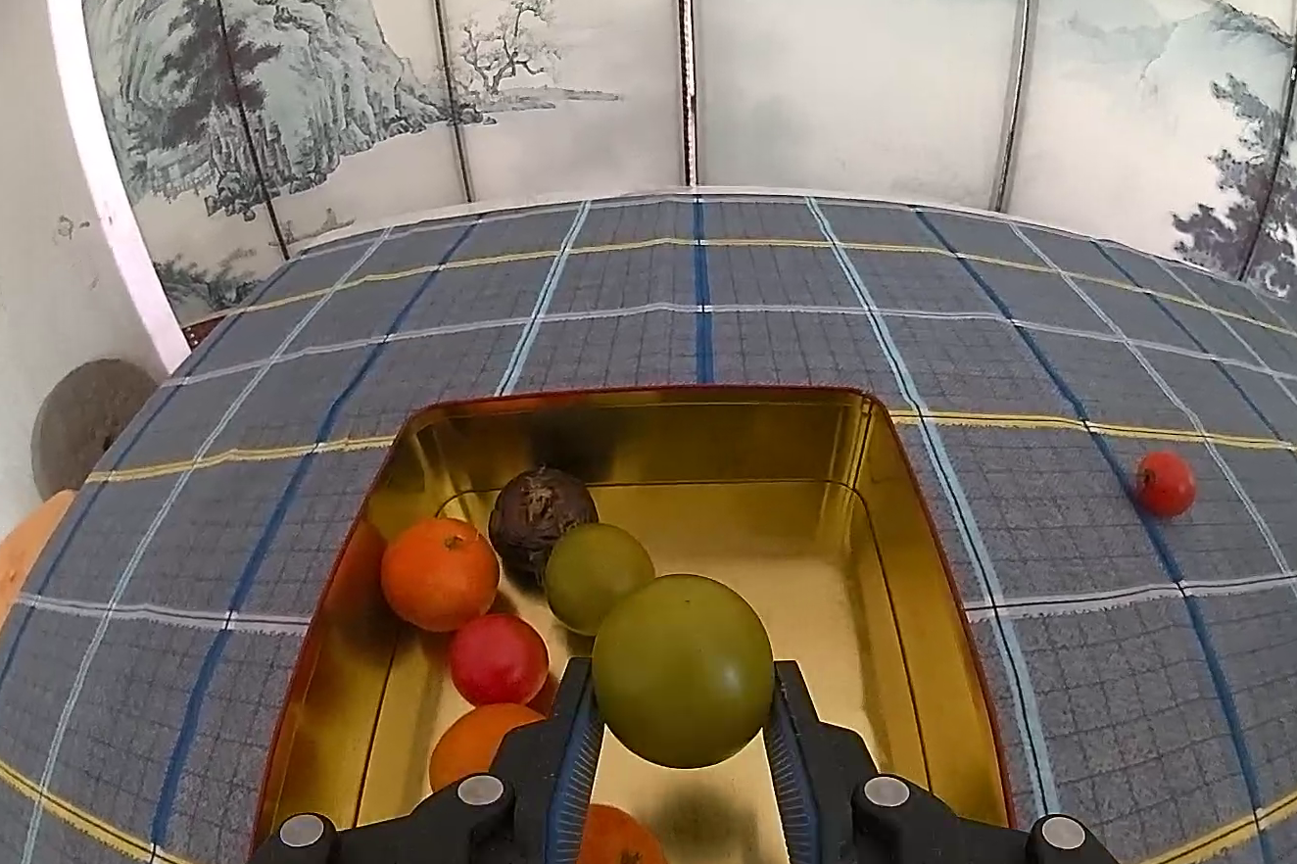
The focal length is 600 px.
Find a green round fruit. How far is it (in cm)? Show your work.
Pixel: (598, 565)
Opposite edges: (551, 610), (631, 535)
Size in pixels = √((631 − 551)² + (610 − 535)²) = 110 px
True size ≈ 3.4 cm
Distance = focal length × true size ÷ size in pixels = 600 × 3.4 ÷ 110 = 18.5 cm
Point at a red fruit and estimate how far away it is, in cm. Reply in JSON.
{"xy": [494, 653], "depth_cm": 16.3}
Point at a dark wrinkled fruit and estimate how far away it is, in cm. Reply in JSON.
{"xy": [543, 504], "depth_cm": 20.1}
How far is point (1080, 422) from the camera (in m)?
0.27
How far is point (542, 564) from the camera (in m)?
0.20
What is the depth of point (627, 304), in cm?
35.4
